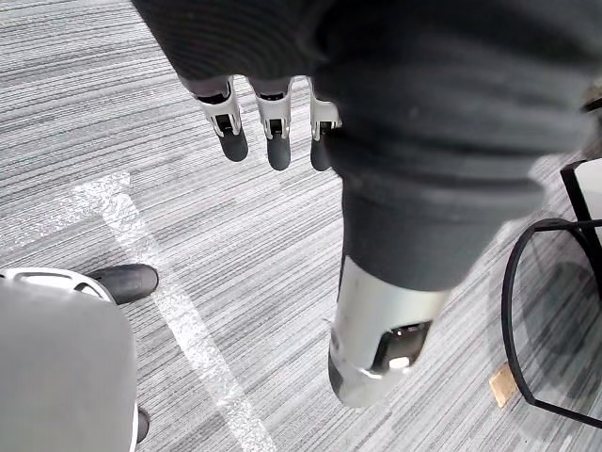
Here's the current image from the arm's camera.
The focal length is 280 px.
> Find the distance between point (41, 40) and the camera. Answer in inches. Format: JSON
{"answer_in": 18}
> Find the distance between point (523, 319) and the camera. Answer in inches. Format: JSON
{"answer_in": 38}
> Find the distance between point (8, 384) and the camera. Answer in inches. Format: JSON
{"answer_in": 6}
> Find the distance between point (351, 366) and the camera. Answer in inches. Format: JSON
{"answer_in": 4}
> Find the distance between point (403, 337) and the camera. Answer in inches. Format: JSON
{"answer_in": 3}
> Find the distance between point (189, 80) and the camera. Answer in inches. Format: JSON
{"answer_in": 4}
